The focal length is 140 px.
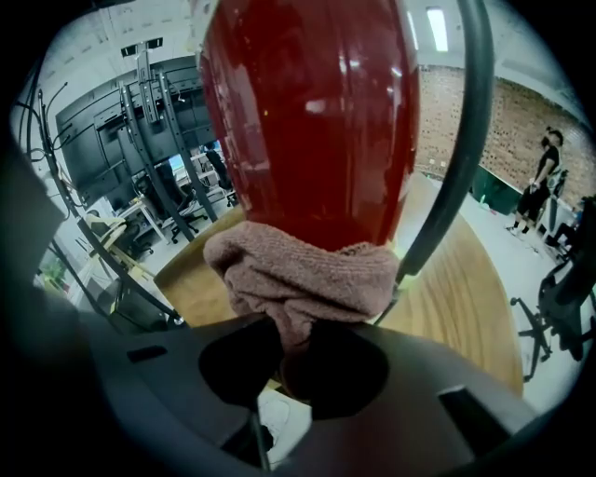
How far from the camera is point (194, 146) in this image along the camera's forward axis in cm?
67.1

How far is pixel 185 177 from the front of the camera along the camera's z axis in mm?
1671

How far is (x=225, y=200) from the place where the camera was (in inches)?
108.87

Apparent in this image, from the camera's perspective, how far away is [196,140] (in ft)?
2.193

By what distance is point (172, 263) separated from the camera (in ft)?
0.789

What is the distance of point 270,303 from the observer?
0.315 ft

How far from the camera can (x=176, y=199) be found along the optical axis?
60.37 inches

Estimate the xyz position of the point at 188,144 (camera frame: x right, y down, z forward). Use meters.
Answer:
(-0.666, -0.569, 0.647)

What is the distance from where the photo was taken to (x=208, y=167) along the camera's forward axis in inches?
90.86

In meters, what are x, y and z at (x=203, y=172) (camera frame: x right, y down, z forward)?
(-1.850, -1.277, 2.357)

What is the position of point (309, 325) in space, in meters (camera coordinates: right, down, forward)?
(0.009, 0.062, 0.089)

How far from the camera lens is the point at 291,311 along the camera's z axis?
0.092m
